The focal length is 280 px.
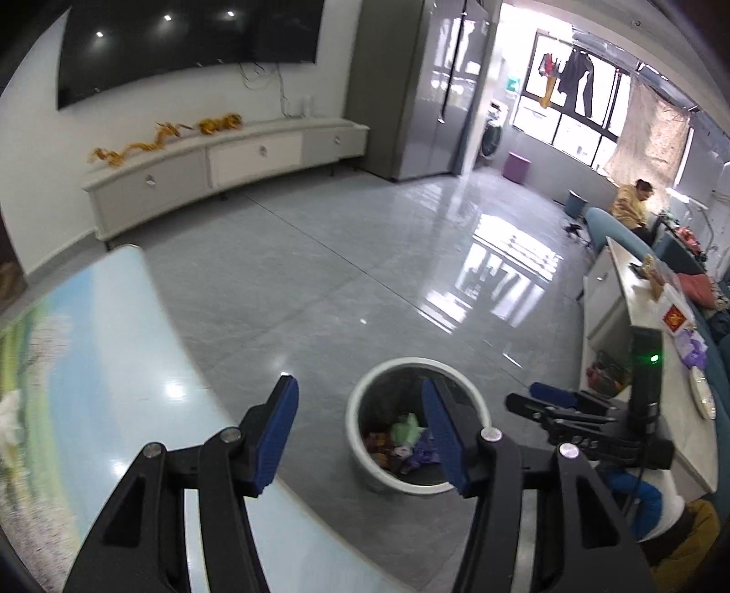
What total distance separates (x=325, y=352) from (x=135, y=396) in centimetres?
64.1

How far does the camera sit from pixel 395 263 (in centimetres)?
119.2

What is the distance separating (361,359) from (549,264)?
1.468 metres

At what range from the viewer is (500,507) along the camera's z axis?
4.8cm

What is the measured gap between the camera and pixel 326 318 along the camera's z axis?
90.8 centimetres

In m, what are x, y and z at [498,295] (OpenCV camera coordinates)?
(0.626, -0.055, 1.166)

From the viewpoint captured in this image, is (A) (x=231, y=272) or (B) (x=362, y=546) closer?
(B) (x=362, y=546)

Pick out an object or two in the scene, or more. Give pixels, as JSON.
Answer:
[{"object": "person", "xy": [631, 200]}, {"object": "long counter", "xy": [629, 319]}]

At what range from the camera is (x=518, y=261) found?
1.430m

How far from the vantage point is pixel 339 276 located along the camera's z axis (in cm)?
107.3

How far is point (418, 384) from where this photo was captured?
21.01 inches

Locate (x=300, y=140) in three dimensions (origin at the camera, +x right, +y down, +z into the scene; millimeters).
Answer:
(-361, -1001, 1439)

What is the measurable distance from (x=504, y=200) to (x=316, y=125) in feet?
5.888

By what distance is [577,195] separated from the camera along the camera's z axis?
2408mm

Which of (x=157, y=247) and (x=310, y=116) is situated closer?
(x=157, y=247)

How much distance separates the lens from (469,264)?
4.237 feet

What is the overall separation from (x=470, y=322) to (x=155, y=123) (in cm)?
179.9
